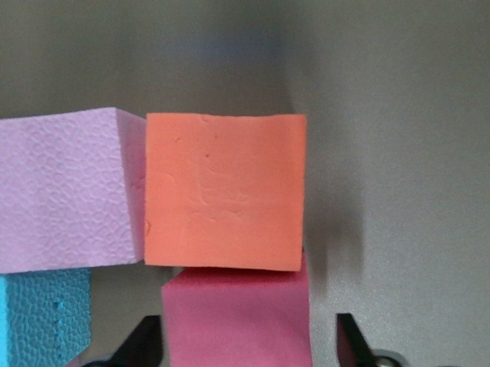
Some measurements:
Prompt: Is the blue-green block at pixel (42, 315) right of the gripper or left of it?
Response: Left

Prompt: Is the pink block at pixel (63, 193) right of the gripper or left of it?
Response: Left

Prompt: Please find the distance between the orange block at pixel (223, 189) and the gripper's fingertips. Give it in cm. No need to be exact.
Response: 8 cm

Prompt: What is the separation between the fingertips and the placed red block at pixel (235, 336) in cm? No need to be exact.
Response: 4 cm

